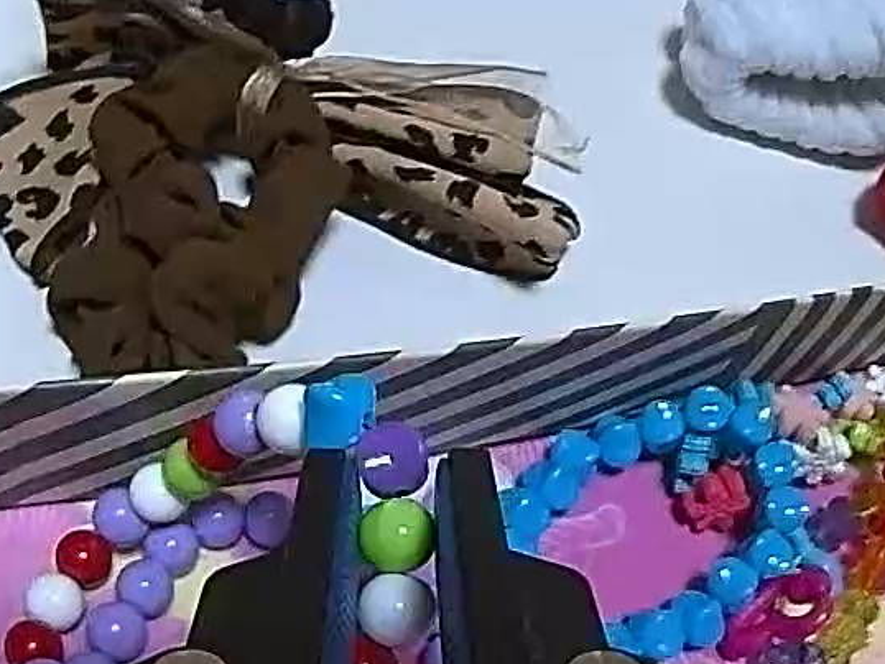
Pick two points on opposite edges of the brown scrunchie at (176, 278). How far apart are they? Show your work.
Physical span ≈ 4.2 cm
Edge pixels: (100, 195), (311, 252)
Span in the image = √((311 − 100)² + (252 − 195)²) = 219 px
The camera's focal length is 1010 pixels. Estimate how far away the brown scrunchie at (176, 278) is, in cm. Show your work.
Distance = focal length × physical span / span in the image = 1010 × 4.2 / 219 = 19.4 cm
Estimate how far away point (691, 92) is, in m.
0.273
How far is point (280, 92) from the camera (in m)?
0.214
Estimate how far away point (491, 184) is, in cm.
21.7
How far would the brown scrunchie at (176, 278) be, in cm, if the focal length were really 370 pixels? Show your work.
Distance = focal length × physical span / span in the image = 370 × 4.2 / 219 = 7.1 cm
